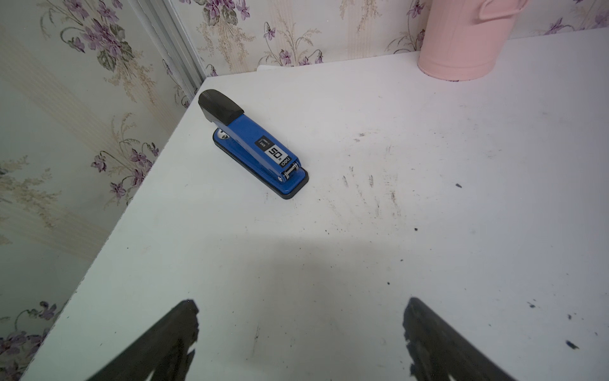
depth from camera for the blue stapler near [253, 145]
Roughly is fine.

21 cm

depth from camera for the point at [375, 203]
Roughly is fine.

20 cm

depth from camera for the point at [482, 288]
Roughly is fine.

15 cm

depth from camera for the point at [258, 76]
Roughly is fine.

37 cm

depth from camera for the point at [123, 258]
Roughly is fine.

21 cm

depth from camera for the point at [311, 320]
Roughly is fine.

15 cm

